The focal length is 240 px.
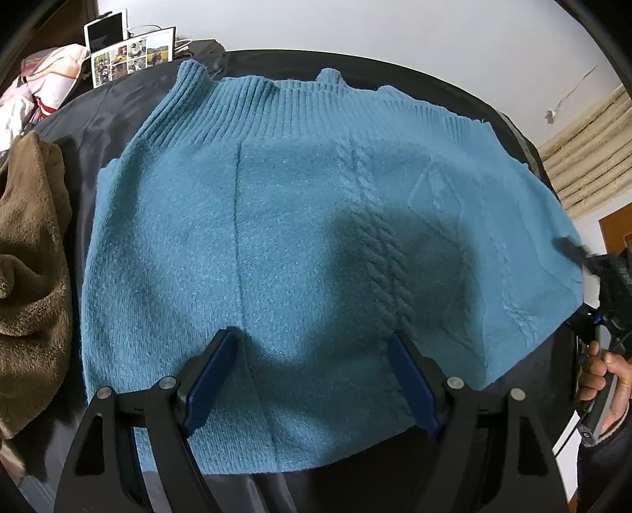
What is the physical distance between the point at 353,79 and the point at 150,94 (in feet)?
0.809

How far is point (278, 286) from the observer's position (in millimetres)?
119

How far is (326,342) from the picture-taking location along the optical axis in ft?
0.385

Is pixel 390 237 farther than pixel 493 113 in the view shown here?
No

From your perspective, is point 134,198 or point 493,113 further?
point 493,113

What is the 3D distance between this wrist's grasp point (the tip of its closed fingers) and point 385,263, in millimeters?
56

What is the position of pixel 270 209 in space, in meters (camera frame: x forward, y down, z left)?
(0.129, -0.031, 0.023)

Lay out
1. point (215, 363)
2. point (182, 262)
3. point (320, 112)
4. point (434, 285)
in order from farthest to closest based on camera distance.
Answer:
point (320, 112) > point (434, 285) > point (182, 262) > point (215, 363)

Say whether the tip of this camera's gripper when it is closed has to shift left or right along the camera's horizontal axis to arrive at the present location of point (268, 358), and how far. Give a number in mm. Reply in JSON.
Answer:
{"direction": "left", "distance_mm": 21}

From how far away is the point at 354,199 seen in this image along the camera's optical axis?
0.140 meters

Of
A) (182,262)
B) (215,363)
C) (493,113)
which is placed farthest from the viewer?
(493,113)

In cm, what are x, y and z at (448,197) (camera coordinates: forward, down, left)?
(16.2, -5.4, -10.6)

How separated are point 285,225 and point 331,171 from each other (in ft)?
0.162

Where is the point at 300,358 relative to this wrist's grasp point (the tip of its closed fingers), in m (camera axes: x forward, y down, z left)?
(-0.016, 0.011, 0.006)

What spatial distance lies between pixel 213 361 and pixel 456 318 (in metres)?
0.144

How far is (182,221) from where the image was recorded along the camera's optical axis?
0.121 meters

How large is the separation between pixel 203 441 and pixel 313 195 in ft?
0.486

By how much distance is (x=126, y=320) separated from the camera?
0.320 ft

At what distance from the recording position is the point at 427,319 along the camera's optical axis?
13.3 centimetres

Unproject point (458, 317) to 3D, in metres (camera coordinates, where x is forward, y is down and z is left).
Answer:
(0.137, 0.034, -0.097)

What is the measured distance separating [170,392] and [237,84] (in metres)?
0.218

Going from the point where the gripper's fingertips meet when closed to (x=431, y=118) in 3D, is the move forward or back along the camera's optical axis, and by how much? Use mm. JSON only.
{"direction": "forward", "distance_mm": 74}

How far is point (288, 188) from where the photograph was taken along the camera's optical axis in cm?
13.5

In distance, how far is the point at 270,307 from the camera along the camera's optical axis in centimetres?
11.6

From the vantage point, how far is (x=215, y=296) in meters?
0.113

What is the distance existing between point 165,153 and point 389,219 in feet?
0.518

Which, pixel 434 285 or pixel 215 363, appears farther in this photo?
pixel 434 285
